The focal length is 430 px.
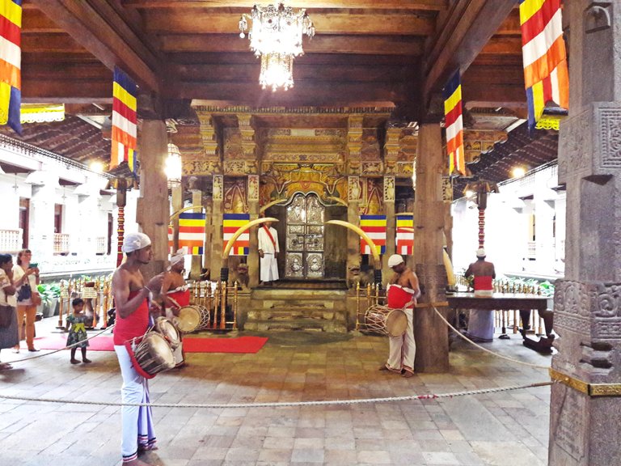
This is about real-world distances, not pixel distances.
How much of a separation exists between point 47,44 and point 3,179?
48.9 feet

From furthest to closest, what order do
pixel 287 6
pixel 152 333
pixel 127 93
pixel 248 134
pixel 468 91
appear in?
pixel 248 134 → pixel 468 91 → pixel 127 93 → pixel 287 6 → pixel 152 333

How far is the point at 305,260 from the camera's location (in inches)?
564

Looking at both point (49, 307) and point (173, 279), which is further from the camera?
point (49, 307)

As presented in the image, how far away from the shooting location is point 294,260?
14.3 meters

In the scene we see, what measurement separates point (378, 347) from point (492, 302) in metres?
2.43

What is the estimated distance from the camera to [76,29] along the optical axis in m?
5.08

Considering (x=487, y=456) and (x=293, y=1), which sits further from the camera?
(x=293, y=1)

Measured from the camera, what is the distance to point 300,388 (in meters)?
6.13

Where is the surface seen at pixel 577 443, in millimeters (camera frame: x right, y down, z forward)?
(1716, 1353, 2744)

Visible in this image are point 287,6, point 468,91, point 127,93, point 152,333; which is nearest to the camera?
point 152,333

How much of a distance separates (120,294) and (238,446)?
190 centimetres

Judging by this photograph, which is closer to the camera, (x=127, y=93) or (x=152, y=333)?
(x=152, y=333)

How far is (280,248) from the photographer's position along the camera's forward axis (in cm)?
1427

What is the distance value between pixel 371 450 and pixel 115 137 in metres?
5.23

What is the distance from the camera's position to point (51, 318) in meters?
12.2

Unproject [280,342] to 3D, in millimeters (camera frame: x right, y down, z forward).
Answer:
(-643, 2388, 9312)

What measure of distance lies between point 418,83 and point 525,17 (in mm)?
4022

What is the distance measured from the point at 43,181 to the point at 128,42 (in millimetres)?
16697

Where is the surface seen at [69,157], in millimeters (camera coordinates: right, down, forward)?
(-8769, -2747, 15523)

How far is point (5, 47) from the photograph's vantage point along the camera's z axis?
3.90 metres

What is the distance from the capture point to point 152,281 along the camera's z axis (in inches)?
168

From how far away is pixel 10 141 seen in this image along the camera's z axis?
12.6 m
